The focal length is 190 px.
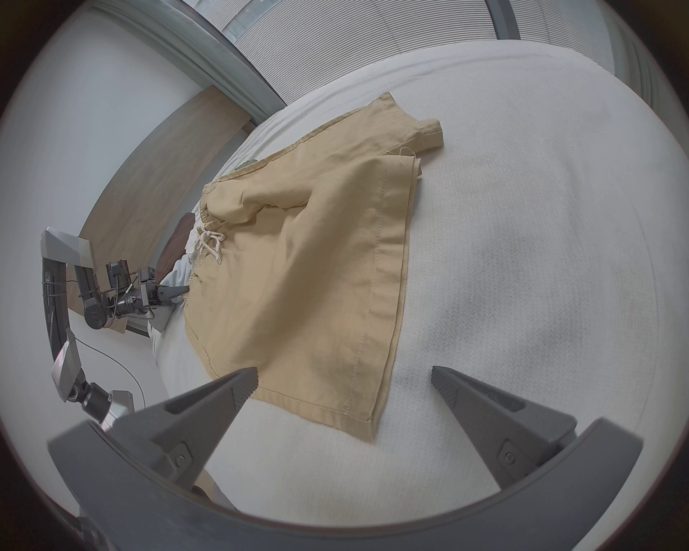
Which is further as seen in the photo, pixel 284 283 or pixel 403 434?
pixel 284 283

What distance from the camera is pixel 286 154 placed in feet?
1.174

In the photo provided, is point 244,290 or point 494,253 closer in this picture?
point 494,253

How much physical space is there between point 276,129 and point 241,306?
2.344 feet

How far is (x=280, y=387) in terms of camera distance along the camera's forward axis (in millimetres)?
140

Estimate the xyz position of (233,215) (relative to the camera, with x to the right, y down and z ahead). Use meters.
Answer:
(-0.180, -0.099, 0.269)

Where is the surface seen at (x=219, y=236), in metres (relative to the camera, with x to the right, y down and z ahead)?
(-0.248, -0.079, 0.326)

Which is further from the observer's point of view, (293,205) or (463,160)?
(293,205)

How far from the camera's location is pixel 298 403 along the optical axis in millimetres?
125

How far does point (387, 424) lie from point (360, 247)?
0.120 m

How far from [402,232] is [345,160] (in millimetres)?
101

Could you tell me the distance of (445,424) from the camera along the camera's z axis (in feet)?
0.249

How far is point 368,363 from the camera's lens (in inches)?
4.44

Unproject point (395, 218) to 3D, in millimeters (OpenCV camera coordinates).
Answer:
(38, -42, 131)

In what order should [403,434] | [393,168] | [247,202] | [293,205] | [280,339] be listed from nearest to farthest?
[403,434]
[393,168]
[280,339]
[293,205]
[247,202]

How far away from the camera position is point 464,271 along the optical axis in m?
0.103

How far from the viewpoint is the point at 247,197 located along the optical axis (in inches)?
9.03

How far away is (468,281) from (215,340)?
0.960ft

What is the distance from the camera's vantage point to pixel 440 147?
0.493 feet

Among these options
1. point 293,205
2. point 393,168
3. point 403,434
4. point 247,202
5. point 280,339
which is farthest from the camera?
point 247,202

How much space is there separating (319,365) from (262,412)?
0.081m

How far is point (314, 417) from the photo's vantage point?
0.375 feet

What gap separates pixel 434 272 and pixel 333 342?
8.7 cm
